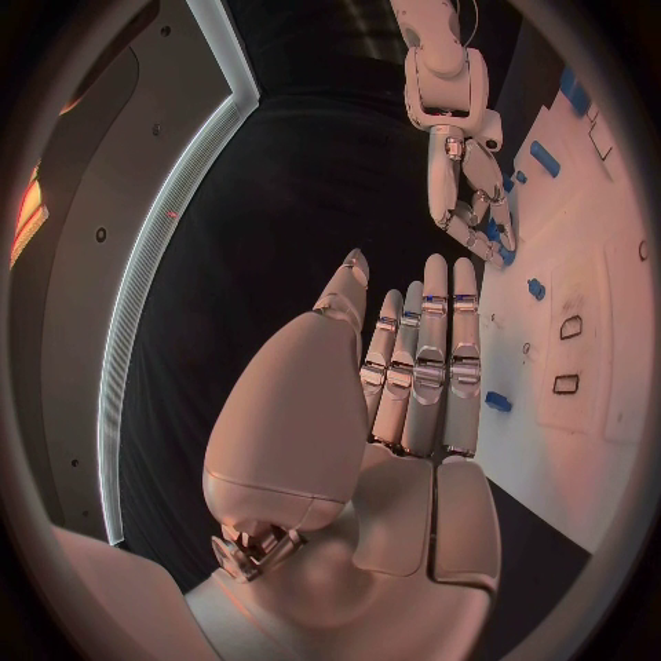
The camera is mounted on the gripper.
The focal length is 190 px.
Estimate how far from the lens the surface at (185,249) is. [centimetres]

89.9 centimetres.

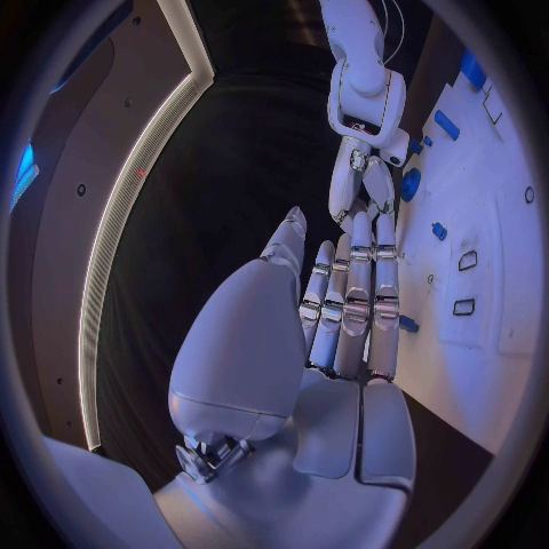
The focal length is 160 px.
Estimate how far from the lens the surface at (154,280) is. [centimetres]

79.4 centimetres.

